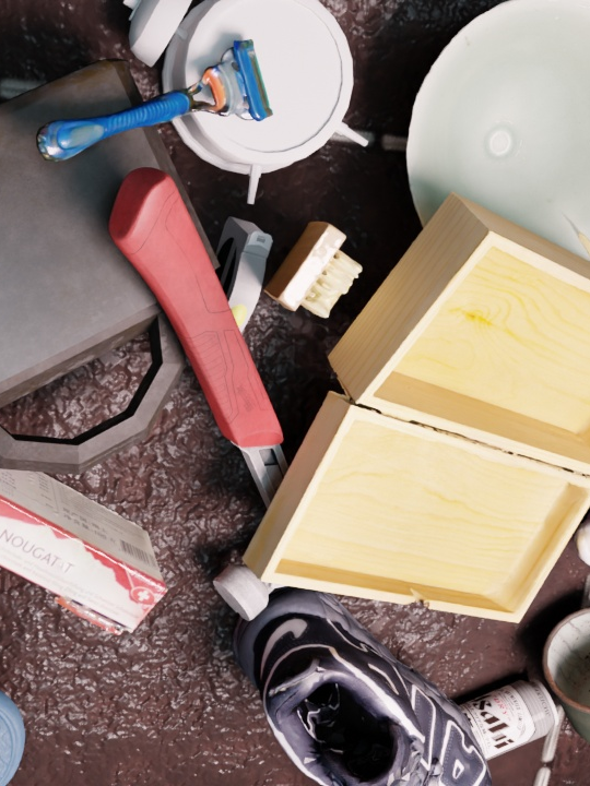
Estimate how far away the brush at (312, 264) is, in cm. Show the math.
Edges: (341, 231), (287, 310)
Actual size across the line of sight ≈ 5.5 cm
Apparent size = √((341 − 287)² + (310 − 231)²) = 96 px
Focal length ≈ 1000 px
Depth = focal length × actual size / apparent size = 1000 × 5.5 / 96 = 57.3 cm
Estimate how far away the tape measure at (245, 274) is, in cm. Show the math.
Edges: (260, 229), (238, 330)
Actual size across the line of sight ≈ 6.2 cm
Apparent size = √((260 − 238)² + (330 − 229)²) = 103 px
Depth = focal length × actual size / apparent size = 1000 × 6.2 / 103 = 60.2 cm
